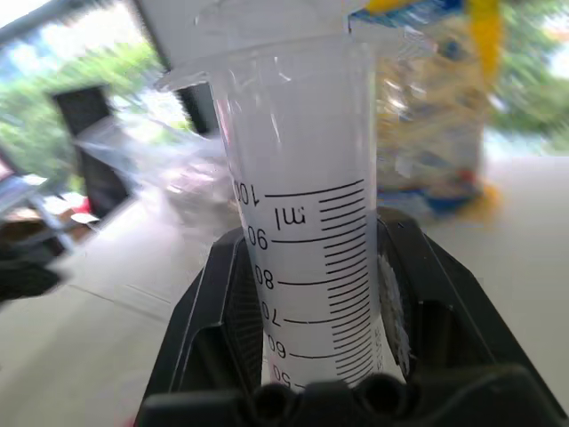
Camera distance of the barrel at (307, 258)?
7.4 cm
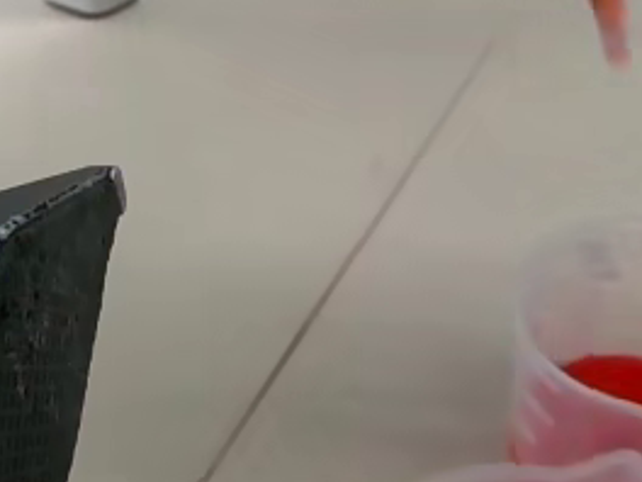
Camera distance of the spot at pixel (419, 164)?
44.7 cm
